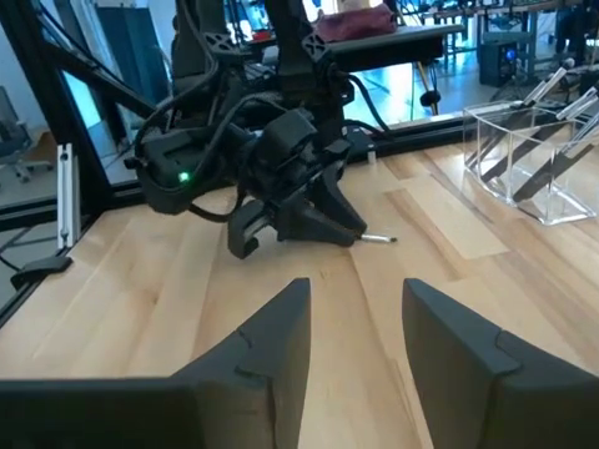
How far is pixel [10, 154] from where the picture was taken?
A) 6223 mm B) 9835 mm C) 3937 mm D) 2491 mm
C)
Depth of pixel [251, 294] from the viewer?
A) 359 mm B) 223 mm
A)
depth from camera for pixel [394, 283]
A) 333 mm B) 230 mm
A)
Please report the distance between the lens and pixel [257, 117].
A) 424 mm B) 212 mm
A)
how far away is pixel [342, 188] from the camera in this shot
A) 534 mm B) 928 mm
A)
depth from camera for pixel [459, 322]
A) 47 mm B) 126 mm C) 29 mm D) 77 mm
D)
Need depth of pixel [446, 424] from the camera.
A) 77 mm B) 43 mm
A)
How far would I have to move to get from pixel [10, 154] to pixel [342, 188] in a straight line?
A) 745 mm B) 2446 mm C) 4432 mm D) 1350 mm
C)
